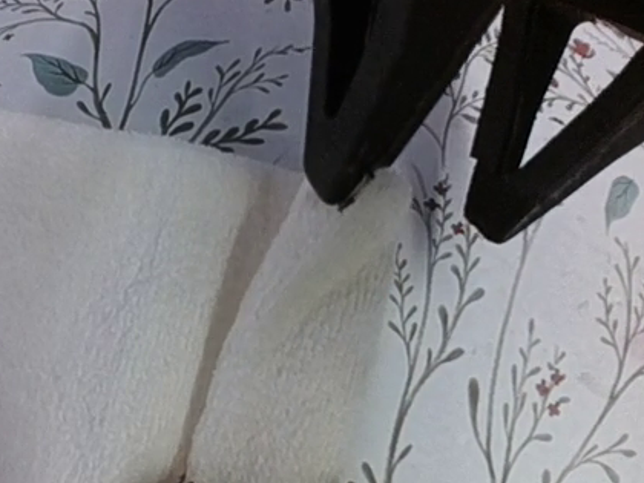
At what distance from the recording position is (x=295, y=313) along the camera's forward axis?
0.108 metres

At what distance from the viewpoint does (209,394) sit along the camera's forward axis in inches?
3.91

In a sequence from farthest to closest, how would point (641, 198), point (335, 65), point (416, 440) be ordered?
point (641, 198) > point (416, 440) > point (335, 65)

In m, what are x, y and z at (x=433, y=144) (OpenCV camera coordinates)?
(0.034, -0.029, 0.154)

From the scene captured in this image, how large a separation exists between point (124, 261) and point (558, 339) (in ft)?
0.365

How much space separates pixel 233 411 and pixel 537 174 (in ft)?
0.265

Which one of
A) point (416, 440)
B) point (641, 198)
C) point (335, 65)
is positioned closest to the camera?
point (335, 65)

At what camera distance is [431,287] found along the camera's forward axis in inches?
5.21

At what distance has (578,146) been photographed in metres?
0.099

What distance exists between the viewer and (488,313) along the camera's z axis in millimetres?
131

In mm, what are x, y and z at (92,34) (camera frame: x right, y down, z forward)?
(-81, -75, 165)

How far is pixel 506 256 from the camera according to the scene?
0.139 metres

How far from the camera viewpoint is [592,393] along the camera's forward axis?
0.123 meters

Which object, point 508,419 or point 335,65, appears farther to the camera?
point 508,419

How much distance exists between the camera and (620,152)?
0.312 ft

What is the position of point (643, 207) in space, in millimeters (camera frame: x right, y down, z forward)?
(108, -11, 153)

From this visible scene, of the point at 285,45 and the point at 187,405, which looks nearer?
the point at 187,405

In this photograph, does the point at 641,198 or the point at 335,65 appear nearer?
the point at 335,65

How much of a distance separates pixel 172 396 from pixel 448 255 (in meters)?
0.079

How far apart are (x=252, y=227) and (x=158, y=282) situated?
0.024 metres

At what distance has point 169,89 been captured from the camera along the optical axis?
155 millimetres

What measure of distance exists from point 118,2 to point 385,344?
0.156m

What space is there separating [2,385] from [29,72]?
0.113 metres
